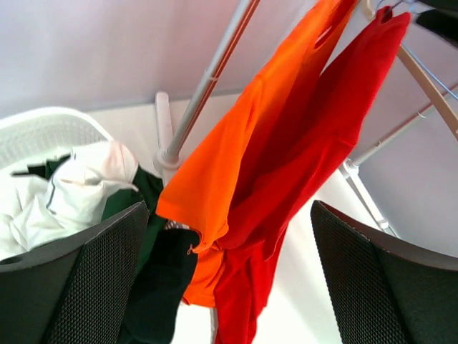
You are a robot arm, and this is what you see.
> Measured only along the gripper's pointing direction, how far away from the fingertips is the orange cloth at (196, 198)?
about 0.092 m
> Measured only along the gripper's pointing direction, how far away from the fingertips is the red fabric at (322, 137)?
about 0.118 m
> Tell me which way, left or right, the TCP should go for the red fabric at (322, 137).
right
